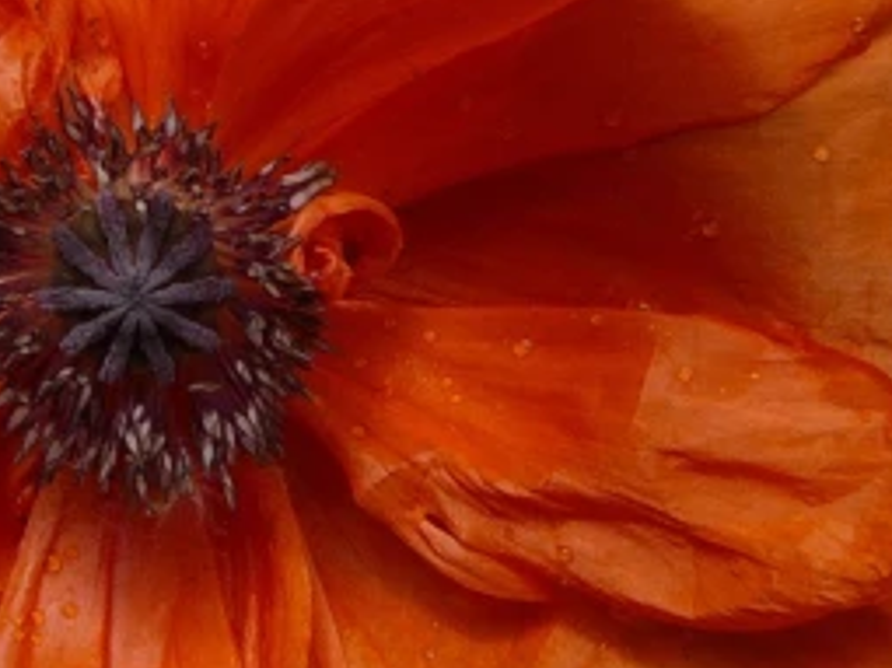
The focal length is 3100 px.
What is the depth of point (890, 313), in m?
0.217
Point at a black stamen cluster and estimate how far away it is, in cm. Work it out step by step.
Position in the image: (134, 302)
Endpoints: (61, 99), (229, 501)
Apparent span = √((229 - 61)² + (501 - 99)²) = 436 px
True span ≈ 3.1 cm
Depth = focal length · true span / apparent span = 3100 · 3.1 / 436 = 22.0 cm
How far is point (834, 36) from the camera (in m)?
0.213
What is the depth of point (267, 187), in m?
0.221
